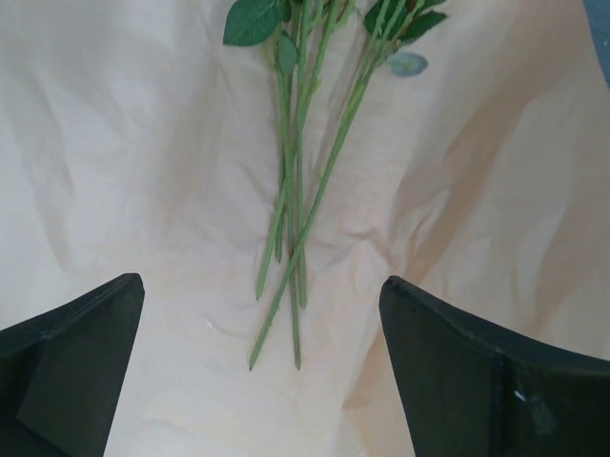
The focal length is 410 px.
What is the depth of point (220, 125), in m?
0.34
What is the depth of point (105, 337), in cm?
11.6
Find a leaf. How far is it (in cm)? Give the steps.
Pixel: (252, 24)
Opposite edges: (226, 23), (278, 23)
Size in pixels = 278 - 226 = 52 px
Physical size ≈ 3.5 cm
Distance = focal length * physical size / size in pixels = 410 * 3.5 / 52 = 27.6 cm
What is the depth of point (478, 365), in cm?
8.0
